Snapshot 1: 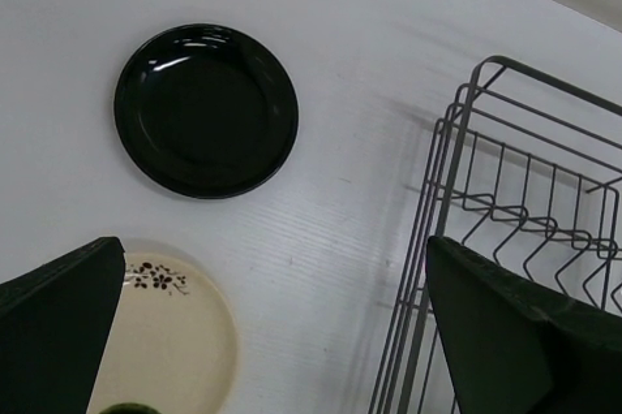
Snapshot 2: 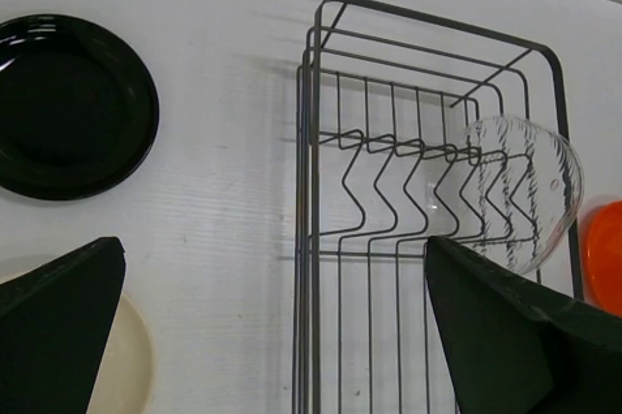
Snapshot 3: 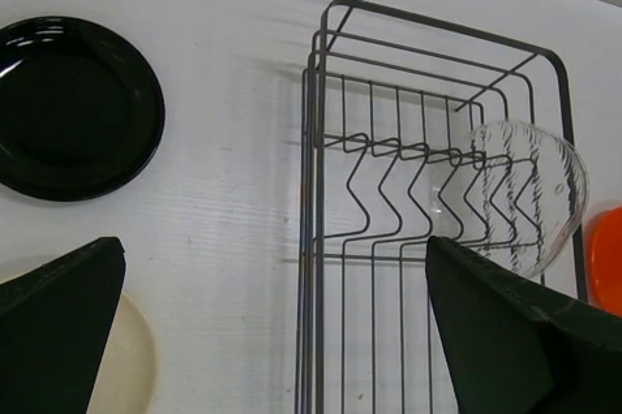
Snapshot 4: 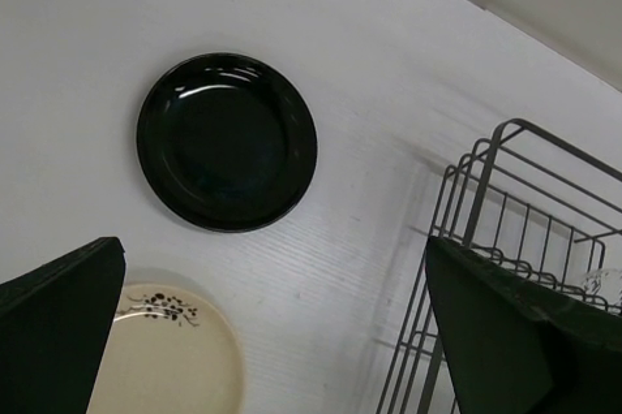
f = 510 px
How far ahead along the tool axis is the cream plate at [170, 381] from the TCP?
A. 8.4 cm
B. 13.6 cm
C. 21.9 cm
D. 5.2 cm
D. 5.2 cm
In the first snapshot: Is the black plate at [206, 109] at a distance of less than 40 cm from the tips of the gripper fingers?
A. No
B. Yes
B. Yes
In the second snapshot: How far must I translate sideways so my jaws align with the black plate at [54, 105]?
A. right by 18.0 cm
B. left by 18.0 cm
B. left by 18.0 cm
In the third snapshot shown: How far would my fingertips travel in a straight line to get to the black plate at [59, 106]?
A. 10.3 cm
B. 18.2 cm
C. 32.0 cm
C. 32.0 cm
